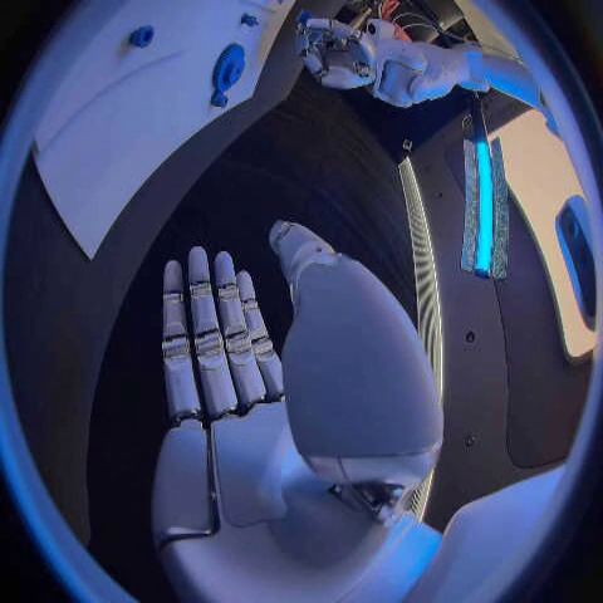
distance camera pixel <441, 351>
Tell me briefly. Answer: About 1152 millimetres from the camera.
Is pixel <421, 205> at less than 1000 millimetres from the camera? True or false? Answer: False
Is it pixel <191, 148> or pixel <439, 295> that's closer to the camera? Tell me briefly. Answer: That's pixel <191, 148>.
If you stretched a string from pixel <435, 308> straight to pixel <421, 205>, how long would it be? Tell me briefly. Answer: 1088 millimetres or so.
